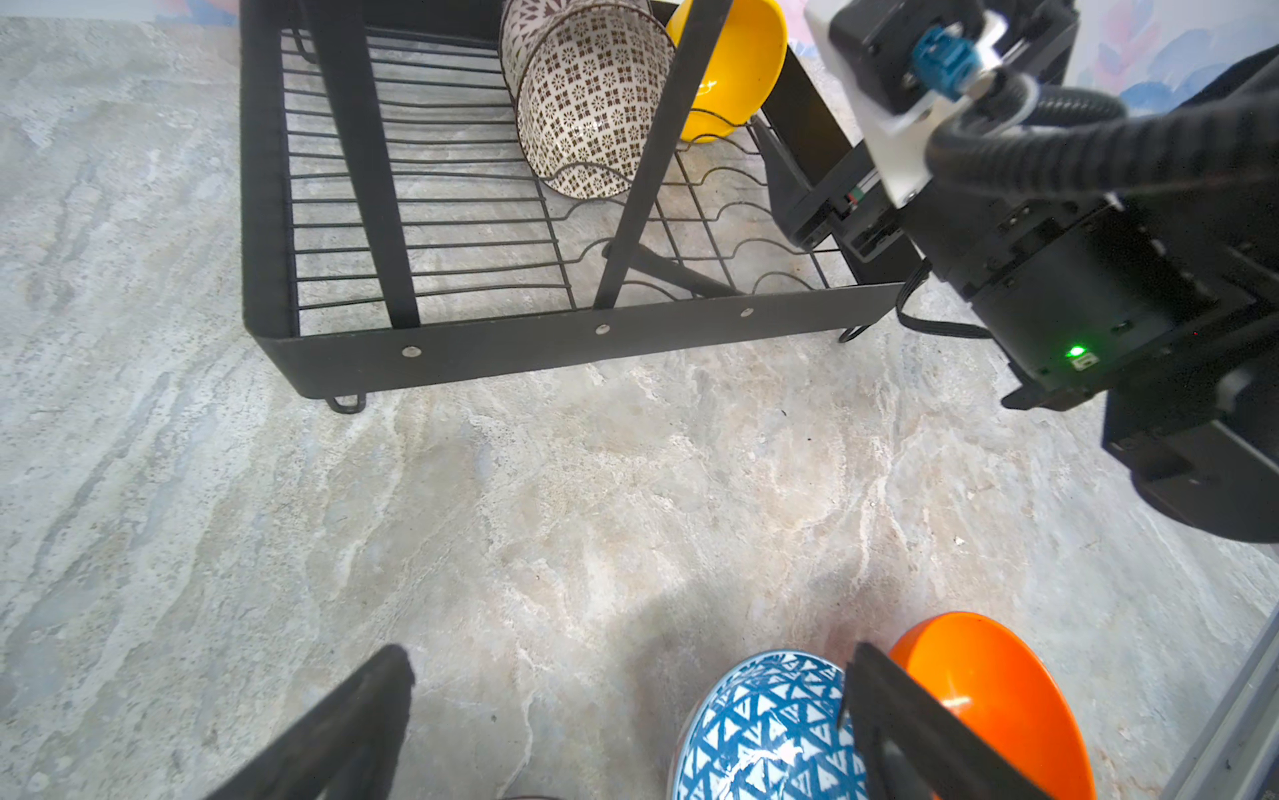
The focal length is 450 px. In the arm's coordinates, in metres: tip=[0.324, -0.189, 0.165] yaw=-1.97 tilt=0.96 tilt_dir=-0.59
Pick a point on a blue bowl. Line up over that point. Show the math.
Blue bowl: pixel (766, 743)
Where the gripper would land: (546, 662)
Error right in the image ≈ 0.113 m
Error up in the image ≈ -0.036 m
Image right, in the arm's axes = (cos(yaw), sin(yaw)) = (cos(-1.97), sin(-1.97)) = (-0.389, -0.921)
Image up, in the arm's axes = (-sin(yaw), cos(yaw)) = (0.921, -0.389)
Move = error right * image right + error up * image up = 0.113 * (-0.389, -0.921) + (-0.036) * (0.921, -0.389) = (-0.077, -0.090) m
Target = tip + move = (0.324, -0.189) + (-0.077, -0.090) = (0.247, -0.279) m
Distance to move = sqrt((-0.077)^2 + (-0.090)^2) = 0.118 m
Already lined up (within 0.02 m)? 0.118 >= 0.02, so no
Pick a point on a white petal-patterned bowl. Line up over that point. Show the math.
White petal-patterned bowl: pixel (588, 93)
Where the gripper would land: (546, 662)
Error right in the image ≈ -0.001 m
Error up in the image ≈ 0.348 m
Image right, in the arm's axes = (cos(yaw), sin(yaw)) = (cos(-1.97), sin(-1.97)) = (-0.389, -0.921)
Image up, in the arm's axes = (-sin(yaw), cos(yaw)) = (0.921, -0.389)
Move = error right * image right + error up * image up = -0.001 * (-0.389, -0.921) + 0.348 * (0.921, -0.389) = (0.321, -0.134) m
Target = tip + move = (0.324, -0.189) + (0.321, -0.134) = (0.645, -0.323) m
Distance to move = sqrt(0.321^2 + (-0.134)^2) = 0.348 m
Already lined up (within 0.02 m)? 0.348 >= 0.02, so no
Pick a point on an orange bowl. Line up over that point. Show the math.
Orange bowl: pixel (961, 654)
Where the gripper would land: (546, 662)
Error right in the image ≈ 0.225 m
Error up in the image ≈ 0.001 m
Image right, in the arm's axes = (cos(yaw), sin(yaw)) = (cos(-1.97), sin(-1.97)) = (-0.389, -0.921)
Image up, in the arm's axes = (-sin(yaw), cos(yaw)) = (0.921, -0.389)
Move = error right * image right + error up * image up = 0.225 * (-0.389, -0.921) + 0.001 * (0.921, -0.389) = (-0.087, -0.208) m
Target = tip + move = (0.324, -0.189) + (-0.087, -0.208) = (0.237, -0.397) m
Distance to move = sqrt((-0.087)^2 + (-0.208)^2) = 0.225 m
Already lined up (within 0.02 m)? 0.225 >= 0.02, so no
